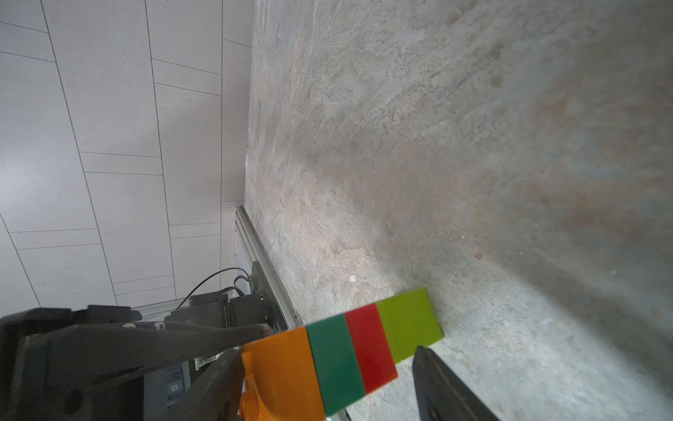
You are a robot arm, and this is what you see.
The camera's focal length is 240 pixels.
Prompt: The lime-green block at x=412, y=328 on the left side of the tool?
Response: no

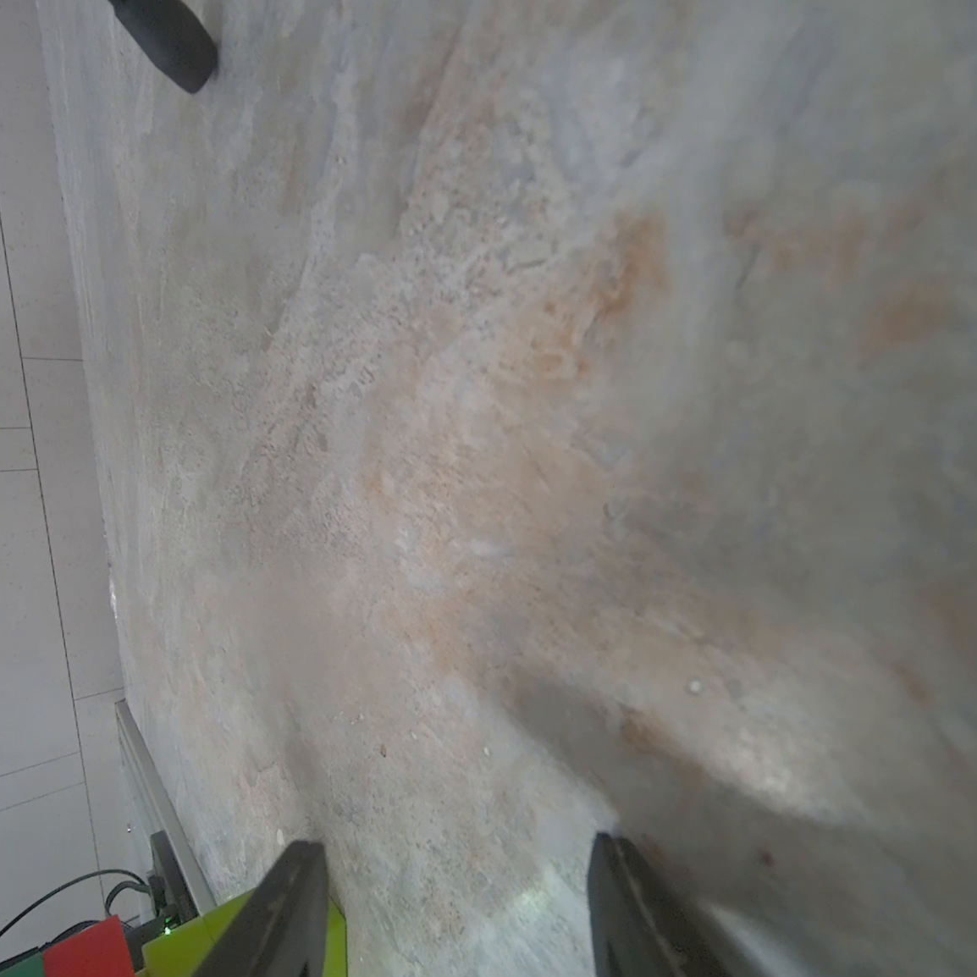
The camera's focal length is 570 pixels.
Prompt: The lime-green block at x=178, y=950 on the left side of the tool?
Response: yes

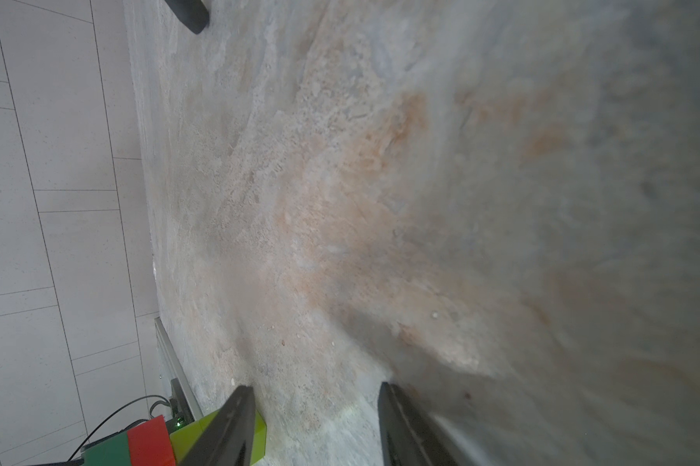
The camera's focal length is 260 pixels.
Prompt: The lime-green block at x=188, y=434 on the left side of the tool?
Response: yes

